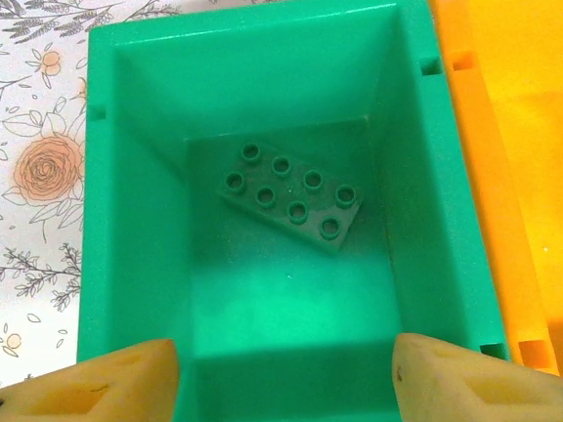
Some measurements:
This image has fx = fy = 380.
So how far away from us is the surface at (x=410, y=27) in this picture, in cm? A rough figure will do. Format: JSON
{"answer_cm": 13}
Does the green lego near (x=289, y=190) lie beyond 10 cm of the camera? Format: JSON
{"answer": true}
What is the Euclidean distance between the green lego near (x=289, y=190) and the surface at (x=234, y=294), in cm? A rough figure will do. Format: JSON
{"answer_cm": 6}
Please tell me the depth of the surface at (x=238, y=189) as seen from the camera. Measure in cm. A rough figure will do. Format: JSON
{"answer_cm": 18}
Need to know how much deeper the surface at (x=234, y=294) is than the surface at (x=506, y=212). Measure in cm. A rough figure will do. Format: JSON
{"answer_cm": 8}
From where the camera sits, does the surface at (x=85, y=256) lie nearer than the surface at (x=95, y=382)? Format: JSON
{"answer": false}
